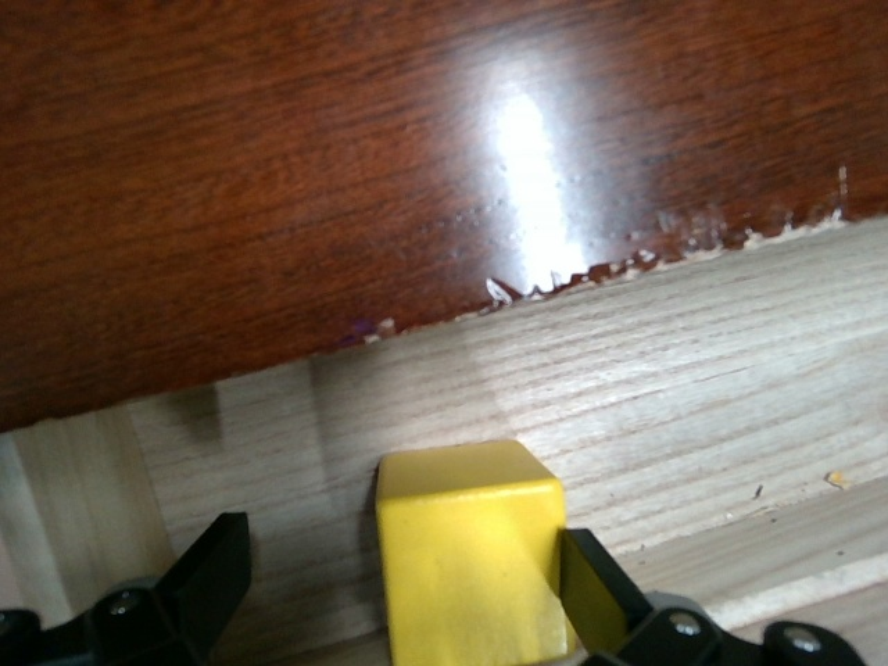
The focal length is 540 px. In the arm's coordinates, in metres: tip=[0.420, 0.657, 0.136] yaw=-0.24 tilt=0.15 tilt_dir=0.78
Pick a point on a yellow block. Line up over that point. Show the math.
Yellow block: at (469, 516)
Going straight down, the gripper lands at: (412, 530)
Gap right in the image ≈ 0.015 m
Gap up in the image ≈ 0.011 m
Image right, in the arm's axes = (cos(yaw), sin(yaw)) = (cos(-0.24), sin(-0.24)) = (0.971, -0.238)
Image up, in the arm's axes = (-sin(yaw), cos(yaw)) = (0.238, 0.971)
Move = gap right × image right + gap up × image up = 0.015 × (0.971, -0.238) + 0.011 × (0.238, 0.971) = (0.017, 0.007) m
Goal = tip + move = (0.420, 0.657) + (0.017, 0.007) = (0.437, 0.664) m
Length of the move = √(0.017² + 0.007²) = 0.018 m
Lined up already (within 0.02 m)? 0.018 < 0.02, so yes
